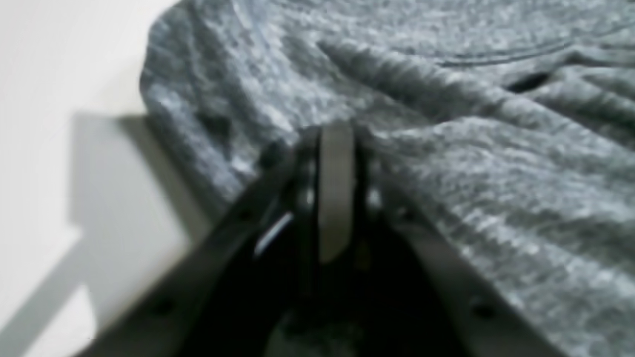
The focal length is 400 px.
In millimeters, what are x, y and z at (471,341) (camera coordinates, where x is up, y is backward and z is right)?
(-24, -57, 22)

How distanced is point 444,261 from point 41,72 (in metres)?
0.115

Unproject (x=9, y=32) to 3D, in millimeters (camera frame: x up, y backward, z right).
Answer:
(40, -114, -85)

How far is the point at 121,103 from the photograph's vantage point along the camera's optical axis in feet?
0.378

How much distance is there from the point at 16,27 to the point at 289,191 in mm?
91

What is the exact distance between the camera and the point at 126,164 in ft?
0.367

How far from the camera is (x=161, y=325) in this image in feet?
0.196

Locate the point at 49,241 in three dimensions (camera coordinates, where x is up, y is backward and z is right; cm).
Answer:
(-1.6, -10.5, -6.8)

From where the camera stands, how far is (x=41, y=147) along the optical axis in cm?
10.9

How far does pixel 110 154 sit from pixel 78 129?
0.011 m

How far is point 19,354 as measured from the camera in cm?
9.8

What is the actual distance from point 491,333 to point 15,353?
0.352 feet

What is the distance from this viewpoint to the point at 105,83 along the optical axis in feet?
0.379

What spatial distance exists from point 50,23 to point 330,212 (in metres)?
0.096

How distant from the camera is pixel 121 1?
4.79 inches

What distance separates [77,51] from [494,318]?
0.406 ft

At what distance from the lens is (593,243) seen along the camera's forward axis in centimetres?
11.6

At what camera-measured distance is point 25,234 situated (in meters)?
0.104
